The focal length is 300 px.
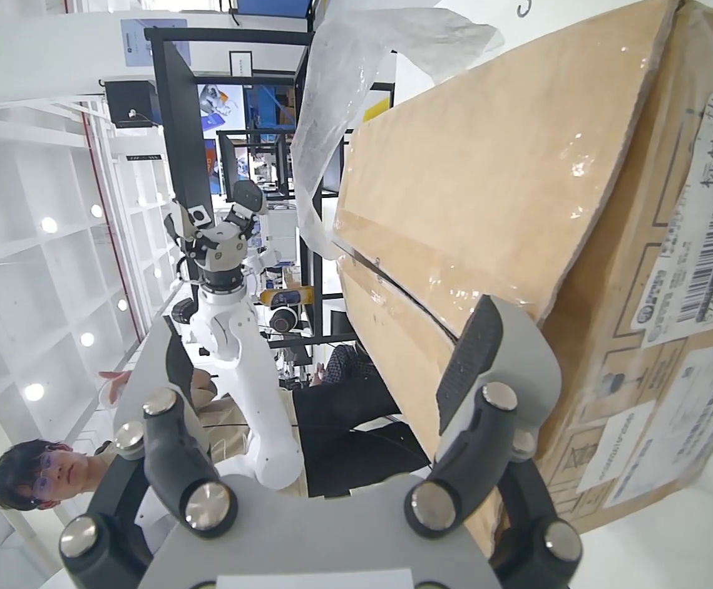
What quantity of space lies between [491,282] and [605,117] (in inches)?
2.36

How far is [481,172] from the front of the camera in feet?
0.390

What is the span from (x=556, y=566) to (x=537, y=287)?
70 millimetres

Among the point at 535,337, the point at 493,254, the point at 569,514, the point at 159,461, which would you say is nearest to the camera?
the point at 159,461

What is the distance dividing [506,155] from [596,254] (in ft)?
0.145

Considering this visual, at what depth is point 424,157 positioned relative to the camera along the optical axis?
0.518 feet

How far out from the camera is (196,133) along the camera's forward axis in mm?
785

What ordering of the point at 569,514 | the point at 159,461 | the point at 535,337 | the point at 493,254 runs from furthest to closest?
1. the point at 569,514
2. the point at 493,254
3. the point at 535,337
4. the point at 159,461

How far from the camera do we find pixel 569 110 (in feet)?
0.310

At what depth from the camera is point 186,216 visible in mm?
349

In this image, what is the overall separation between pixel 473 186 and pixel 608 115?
1.85 inches

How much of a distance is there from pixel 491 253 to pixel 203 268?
0.411 m

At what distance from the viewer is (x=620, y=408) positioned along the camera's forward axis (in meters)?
0.124

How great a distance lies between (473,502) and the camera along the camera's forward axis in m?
0.060

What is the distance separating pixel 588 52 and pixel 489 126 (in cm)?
3.6

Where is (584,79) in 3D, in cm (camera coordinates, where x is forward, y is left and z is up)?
(9.0, -7.0, 6.5)

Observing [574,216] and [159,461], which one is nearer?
[159,461]

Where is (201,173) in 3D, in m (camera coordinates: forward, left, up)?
(0.806, 0.438, 0.330)

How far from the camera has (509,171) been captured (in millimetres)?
107

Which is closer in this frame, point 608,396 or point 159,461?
point 159,461

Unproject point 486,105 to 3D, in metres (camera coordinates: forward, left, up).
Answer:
(0.118, -0.051, 0.073)

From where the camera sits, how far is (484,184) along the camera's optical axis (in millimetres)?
117

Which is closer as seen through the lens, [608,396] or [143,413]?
[143,413]
